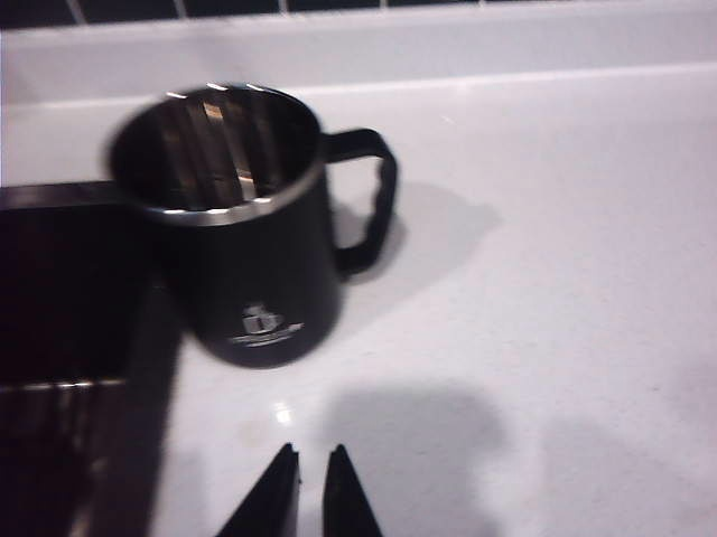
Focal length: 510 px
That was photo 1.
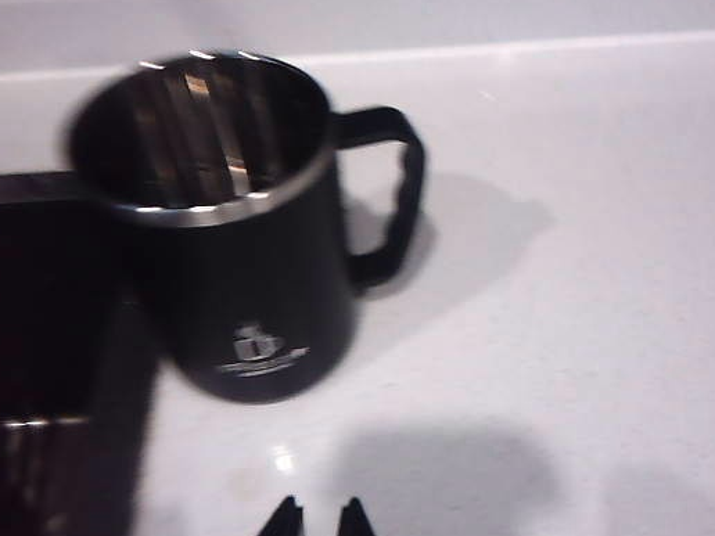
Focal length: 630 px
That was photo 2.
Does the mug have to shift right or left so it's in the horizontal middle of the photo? Right.
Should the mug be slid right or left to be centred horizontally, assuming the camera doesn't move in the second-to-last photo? Right.
